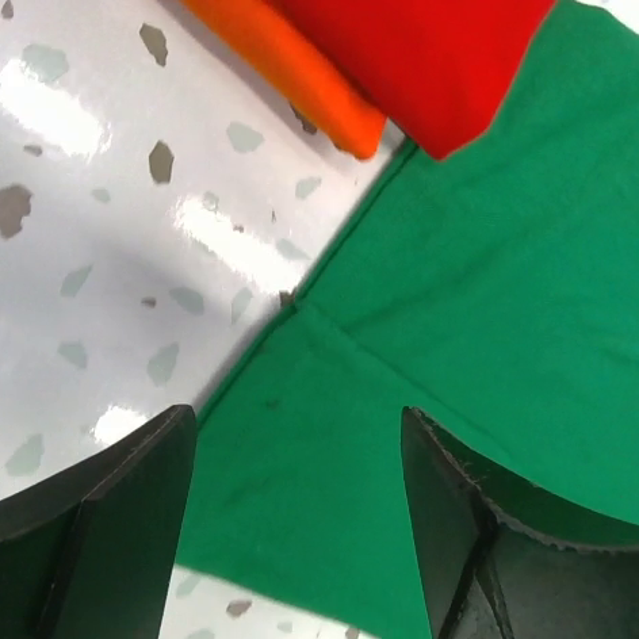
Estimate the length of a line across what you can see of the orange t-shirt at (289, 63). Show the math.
True size ≈ 1.8 cm
Opposite edges: (271, 83), (309, 43)
Size in pixels = √((309 - 271)² + (83 - 43)²) = 55 px
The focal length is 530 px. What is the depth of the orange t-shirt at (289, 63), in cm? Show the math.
Distance = focal length × true size / size in pixels = 530 × 1.8 / 55 = 17.3 cm
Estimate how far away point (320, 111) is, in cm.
17.6
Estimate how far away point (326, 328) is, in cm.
21.7
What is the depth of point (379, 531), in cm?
25.1
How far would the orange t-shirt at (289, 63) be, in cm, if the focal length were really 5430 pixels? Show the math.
Distance = focal length × true size / size in pixels = 5430 × 1.8 / 55 = 177.7 cm
